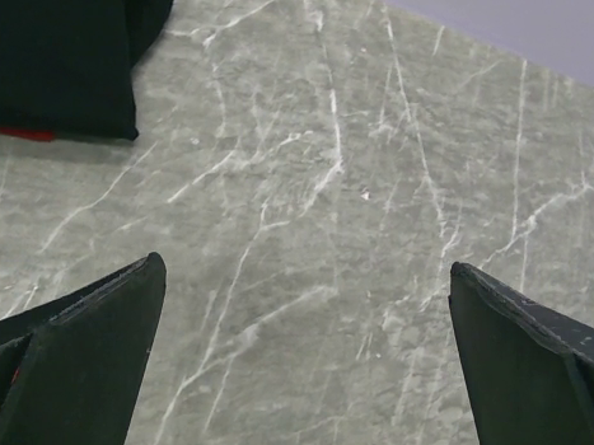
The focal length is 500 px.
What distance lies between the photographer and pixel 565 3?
62.3 centimetres

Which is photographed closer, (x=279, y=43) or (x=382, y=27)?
(x=279, y=43)

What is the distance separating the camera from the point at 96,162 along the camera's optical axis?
416mm

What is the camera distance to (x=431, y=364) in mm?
467

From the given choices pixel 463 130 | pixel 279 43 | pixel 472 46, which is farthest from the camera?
pixel 472 46

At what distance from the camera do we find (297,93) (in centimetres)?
52.3

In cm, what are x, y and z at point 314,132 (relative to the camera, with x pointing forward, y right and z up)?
(51.3, 1.9, 9.3)

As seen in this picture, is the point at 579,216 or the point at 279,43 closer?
the point at 279,43

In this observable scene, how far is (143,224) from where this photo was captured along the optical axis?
0.41 metres

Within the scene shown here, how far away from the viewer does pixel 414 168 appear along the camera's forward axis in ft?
1.80

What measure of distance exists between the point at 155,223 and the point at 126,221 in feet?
0.07

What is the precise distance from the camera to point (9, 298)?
0.36m

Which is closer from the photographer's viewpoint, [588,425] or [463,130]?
[588,425]

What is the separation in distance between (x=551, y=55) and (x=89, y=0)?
2.058 feet

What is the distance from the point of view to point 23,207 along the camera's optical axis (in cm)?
38.3

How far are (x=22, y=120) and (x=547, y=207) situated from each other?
0.57m

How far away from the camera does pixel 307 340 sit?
430mm

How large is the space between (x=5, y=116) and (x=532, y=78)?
66.0 cm

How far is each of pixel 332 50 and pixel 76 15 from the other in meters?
0.28

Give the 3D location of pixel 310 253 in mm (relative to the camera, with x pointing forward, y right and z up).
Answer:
(461, 13, -29)

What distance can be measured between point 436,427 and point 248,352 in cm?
18.7

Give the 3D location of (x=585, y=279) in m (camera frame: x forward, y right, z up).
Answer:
(0.590, 0.354, -0.070)

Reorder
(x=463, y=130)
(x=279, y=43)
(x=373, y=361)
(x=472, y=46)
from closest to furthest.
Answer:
(x=373, y=361) → (x=279, y=43) → (x=463, y=130) → (x=472, y=46)
